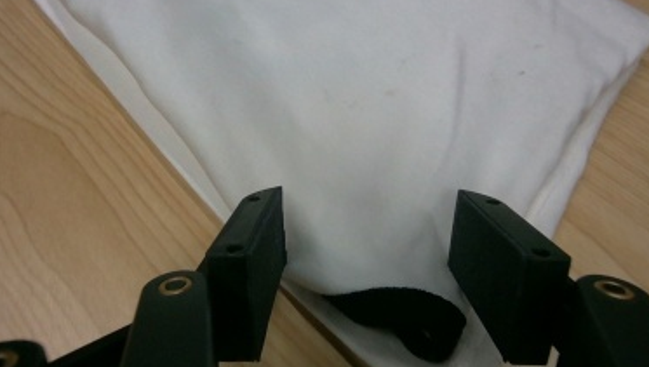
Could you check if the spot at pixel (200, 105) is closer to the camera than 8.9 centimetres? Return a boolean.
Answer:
false
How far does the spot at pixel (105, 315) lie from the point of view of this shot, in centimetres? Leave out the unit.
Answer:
10.1
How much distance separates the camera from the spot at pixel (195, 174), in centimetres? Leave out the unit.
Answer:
12.2
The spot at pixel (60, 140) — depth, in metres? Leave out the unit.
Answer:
0.130
